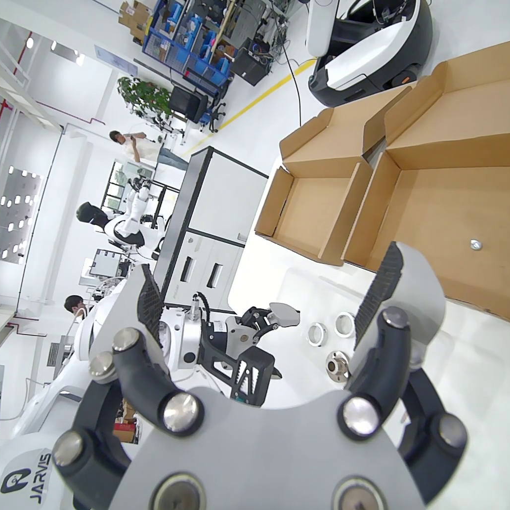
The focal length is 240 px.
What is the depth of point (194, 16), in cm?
330.9
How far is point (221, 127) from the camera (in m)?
4.031
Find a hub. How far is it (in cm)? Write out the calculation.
Position in the image: (337, 366)
Edges: (336, 382), (338, 350)
Size in pixels = sqrt((338 - 336)^2 + (382 - 350)^2) = 32 px
Physical size: about 5.7 cm
Depth = focal length * physical size / size in pixels = 240 * 5.7 / 32 = 42.8 cm
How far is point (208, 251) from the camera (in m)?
1.088
